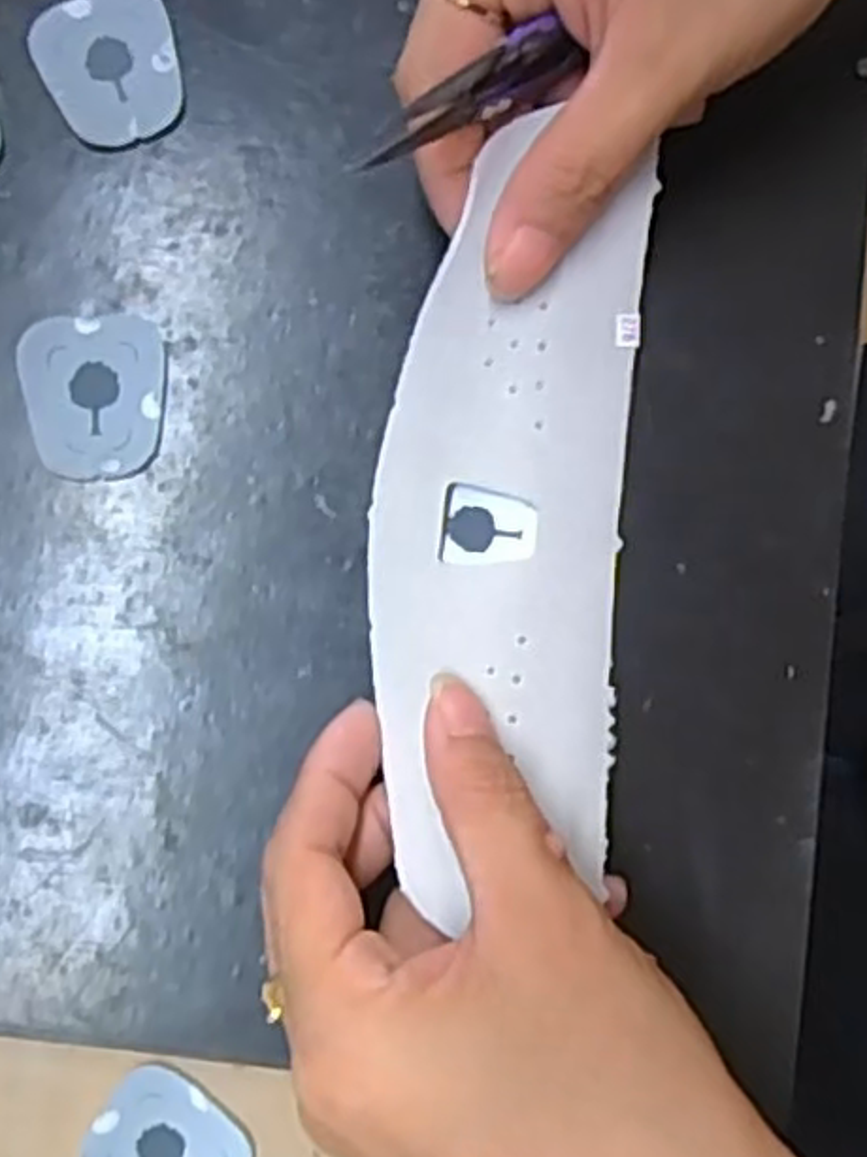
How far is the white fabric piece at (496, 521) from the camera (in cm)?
25.4
